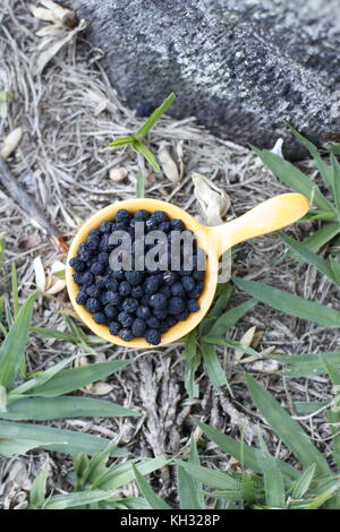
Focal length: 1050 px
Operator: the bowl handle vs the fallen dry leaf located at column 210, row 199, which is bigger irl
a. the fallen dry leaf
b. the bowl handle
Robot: b.
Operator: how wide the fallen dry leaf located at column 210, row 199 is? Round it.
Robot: 2 cm
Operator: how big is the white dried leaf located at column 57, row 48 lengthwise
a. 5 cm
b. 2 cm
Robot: a.
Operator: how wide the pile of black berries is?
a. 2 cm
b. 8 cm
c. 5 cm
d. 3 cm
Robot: b.
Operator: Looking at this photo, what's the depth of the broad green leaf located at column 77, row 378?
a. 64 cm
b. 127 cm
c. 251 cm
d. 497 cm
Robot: a.
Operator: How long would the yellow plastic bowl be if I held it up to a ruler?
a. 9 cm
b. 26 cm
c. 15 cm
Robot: c.
